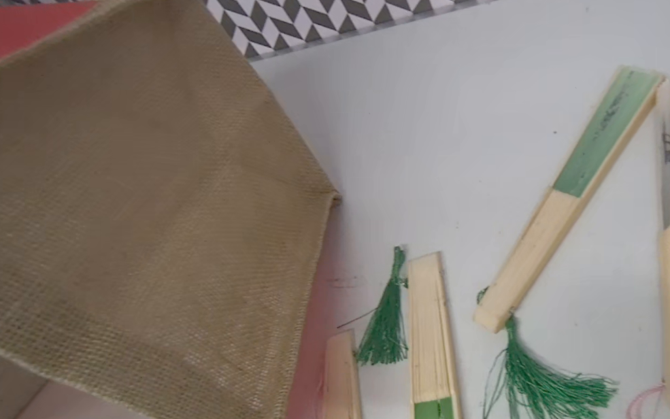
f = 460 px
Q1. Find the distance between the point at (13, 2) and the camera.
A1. About 67.6 cm

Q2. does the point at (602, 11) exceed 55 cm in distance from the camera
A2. No

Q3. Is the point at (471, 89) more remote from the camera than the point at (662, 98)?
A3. Yes

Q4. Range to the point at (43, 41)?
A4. About 23.4 cm

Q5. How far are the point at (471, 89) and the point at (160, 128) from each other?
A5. About 25.8 cm

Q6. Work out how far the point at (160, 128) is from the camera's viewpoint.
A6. About 27.6 cm

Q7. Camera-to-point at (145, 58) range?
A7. About 27.9 cm

